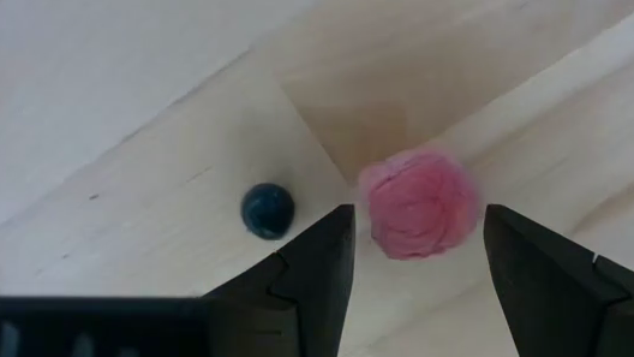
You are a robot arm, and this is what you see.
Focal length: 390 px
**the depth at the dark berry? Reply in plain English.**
Around 113 millimetres.

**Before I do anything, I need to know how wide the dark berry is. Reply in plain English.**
16 millimetres or so.

